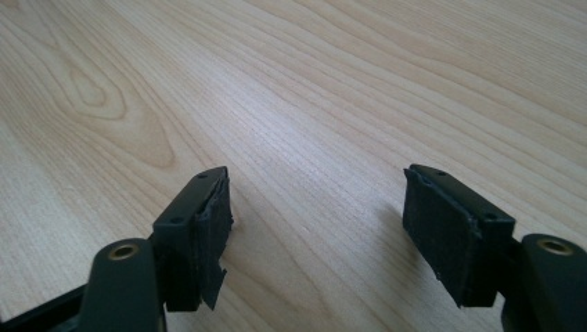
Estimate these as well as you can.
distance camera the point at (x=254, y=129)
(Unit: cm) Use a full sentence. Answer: Relative to the camera, the point at (x=254, y=129) sits at a depth of 13 cm.
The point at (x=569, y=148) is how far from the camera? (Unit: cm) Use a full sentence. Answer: The range from the camera to the point at (x=569, y=148) is 12 cm.
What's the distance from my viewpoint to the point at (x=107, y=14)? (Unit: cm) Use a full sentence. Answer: From where the picture was taken, the point at (x=107, y=14) is about 17 cm away.
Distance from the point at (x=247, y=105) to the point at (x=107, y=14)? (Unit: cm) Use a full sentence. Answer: The direct distance between the point at (x=107, y=14) and the point at (x=247, y=105) works out to 11 cm.
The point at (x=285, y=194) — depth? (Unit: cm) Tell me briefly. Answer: The camera depth at the point at (x=285, y=194) is 11 cm.
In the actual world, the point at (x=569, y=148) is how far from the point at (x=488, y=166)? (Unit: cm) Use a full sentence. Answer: The actual distance between the point at (x=569, y=148) and the point at (x=488, y=166) is close to 4 cm.
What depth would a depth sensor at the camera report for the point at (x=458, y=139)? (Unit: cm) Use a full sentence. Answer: In this image, the depth of the point at (x=458, y=139) is roughly 13 cm.
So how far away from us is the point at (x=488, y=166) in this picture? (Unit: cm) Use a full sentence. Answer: The point at (x=488, y=166) has a depth from the camera of 12 cm.
